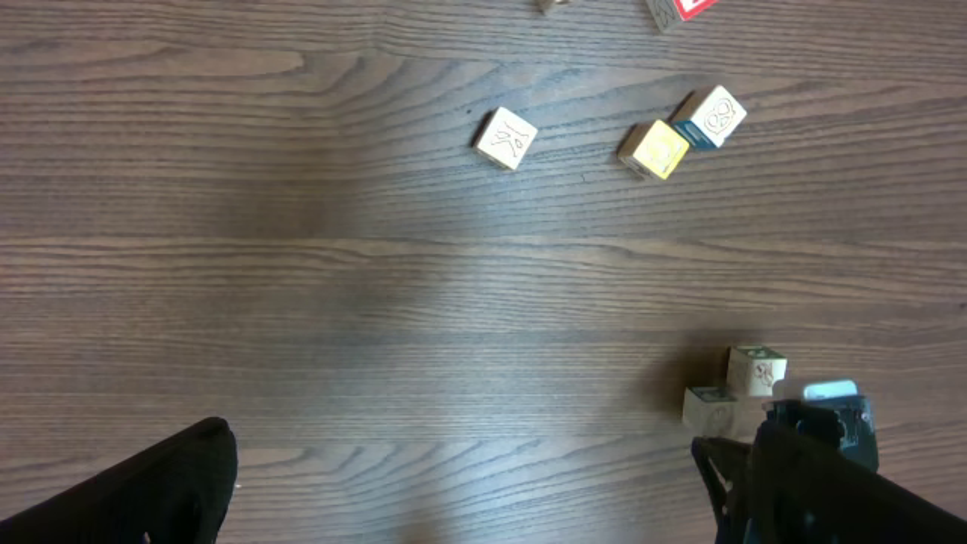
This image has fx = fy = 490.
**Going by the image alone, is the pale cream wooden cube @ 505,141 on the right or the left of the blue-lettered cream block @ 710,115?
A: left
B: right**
A

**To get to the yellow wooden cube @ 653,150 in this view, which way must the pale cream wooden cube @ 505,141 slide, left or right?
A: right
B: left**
A

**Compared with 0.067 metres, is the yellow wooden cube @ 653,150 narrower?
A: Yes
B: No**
A

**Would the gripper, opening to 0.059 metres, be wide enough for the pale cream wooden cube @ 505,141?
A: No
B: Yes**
B

